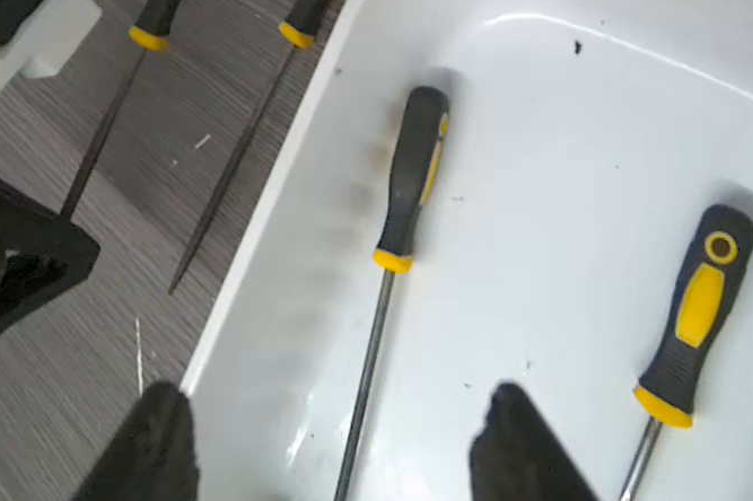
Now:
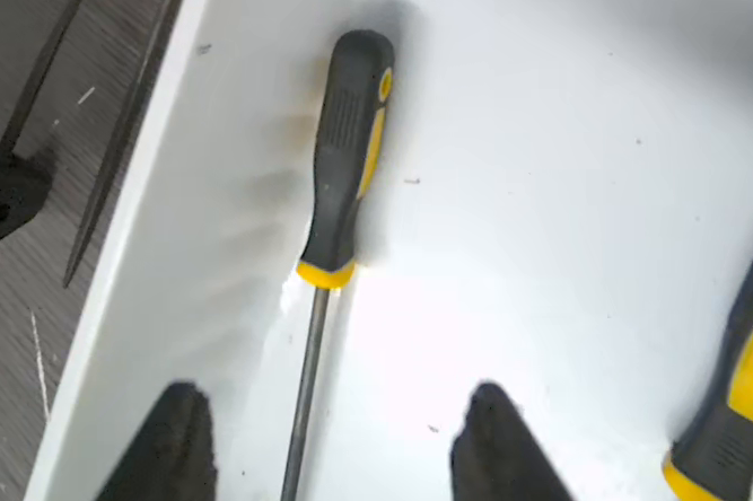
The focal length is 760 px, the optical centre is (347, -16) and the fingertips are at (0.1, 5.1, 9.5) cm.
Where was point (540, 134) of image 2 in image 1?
[550, 163]
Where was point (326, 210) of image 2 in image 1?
[399, 210]
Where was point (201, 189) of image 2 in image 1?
[315, 192]
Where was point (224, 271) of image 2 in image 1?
[318, 261]
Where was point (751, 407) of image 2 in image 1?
[690, 336]
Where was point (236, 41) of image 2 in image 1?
[355, 76]
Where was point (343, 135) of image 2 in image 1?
[414, 158]
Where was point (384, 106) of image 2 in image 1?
[441, 140]
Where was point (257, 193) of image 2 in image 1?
[348, 202]
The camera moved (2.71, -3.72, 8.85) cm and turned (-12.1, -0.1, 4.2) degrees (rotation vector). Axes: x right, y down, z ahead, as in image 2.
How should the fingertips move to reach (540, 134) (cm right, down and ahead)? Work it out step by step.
Match in image 1: (550, 163)
Lens distortion: small
Without the rotation = (550, 163) rotated by (12.1, 0.1, -4.2) degrees = (553, -15)
Shift in y = -15 - 134 = -149 px
Pixels from centre = -15 - (-16) = 1 px
Depth = (focal length · move down - pixels from centre · move ahead) / shift = (760 · (-3.72) - 1 · 8.85) / (-149) = (-2827.2 - 8.85) / (-149) = -2836.05 / (-149) = 19.0 cm
Right of the camera ≈ 4.9 cm
Down from the camera ≈ 3.5 cm
Offset = (right, down, depth) - fingertips = (4.9, 3.5, 19.0) - (0.1, 5.1, 9.5) = (4.8, -1.6, 9.5) cm
Between the fingers? no
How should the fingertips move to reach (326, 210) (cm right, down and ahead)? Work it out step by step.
Match in image 1: (399, 210)
Lens distortion: small
Without the rotation = (399, 210) rotated by (12.1, 0.1, -4.2) degrees = (408, 39)
Shift in y = 39 - 210 = -171 px
Pixels from centre = 39 - (-16) = 55 px
Depth = (focal length · move down - pixels from centre · move ahead) / shift = (760 · (-3.72) - 55 · 8.85) / (-171) = (-2827.2 - 486.75) / (-171) = -3313.95 / (-171) = 19.4 cm
Right of the camera ≈ -0.5 cm
Down from the camera ≈ 5.4 cm
Offset = (right, down, depth) - fingertips = (-0.5, 5.4, 19.4) - (0.1, 5.1, 9.5) = (-0.6, 0.3, 9.9) cm
Between the fingers? no
